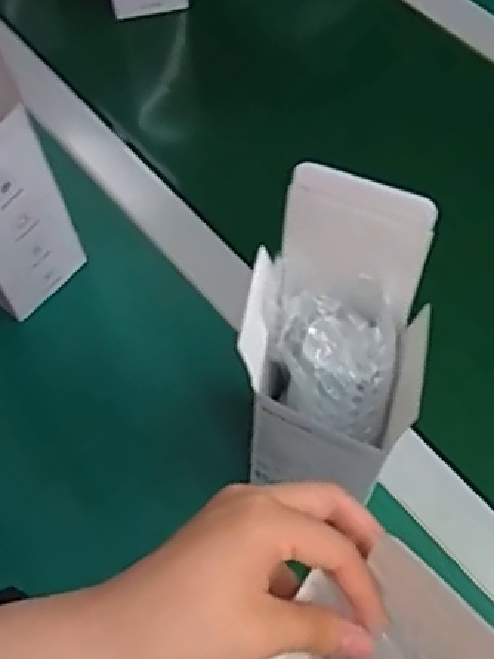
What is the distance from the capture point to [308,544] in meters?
0.33

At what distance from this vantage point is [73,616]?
1.076 ft

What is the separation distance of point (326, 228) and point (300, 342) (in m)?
0.06

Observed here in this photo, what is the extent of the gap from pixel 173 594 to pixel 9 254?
1.006 feet

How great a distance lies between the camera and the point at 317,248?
16.09 inches

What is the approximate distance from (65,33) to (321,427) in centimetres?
71.9

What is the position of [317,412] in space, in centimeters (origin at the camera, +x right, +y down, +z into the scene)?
(3.5, 4.1, 42.0)

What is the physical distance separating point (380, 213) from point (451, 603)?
16.5 centimetres

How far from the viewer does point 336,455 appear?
1.408 feet

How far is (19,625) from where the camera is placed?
1.084 feet

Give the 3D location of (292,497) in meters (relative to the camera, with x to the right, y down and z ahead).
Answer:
(0.019, 0.069, 0.356)

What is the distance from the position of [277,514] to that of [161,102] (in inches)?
26.74

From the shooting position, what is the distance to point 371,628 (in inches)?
13.46

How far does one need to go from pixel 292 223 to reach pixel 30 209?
0.706 ft

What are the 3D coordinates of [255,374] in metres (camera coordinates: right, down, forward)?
(0.004, 0.021, 0.410)

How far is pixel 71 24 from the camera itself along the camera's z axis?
3.114 ft

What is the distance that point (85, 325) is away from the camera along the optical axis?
81.1 centimetres

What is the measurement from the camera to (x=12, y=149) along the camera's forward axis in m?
0.48
